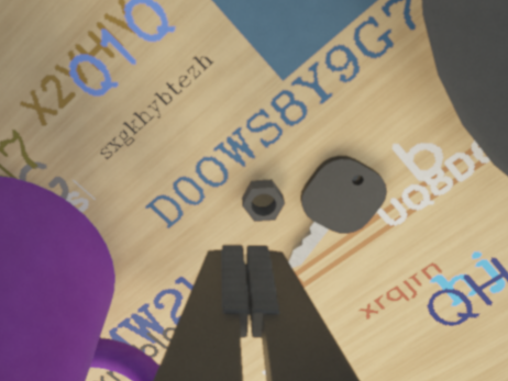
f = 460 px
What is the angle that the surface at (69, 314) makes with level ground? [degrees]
About 90 deg.
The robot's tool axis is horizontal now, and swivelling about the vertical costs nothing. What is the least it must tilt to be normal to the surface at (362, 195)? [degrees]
About 90 deg.
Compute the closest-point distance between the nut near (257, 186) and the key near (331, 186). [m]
About 0.006 metres.
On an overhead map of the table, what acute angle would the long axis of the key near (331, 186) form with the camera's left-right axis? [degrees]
About 58 deg.
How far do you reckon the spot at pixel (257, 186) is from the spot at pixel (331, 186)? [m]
About 0.025 metres.
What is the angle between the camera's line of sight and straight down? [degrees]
About 27 deg.
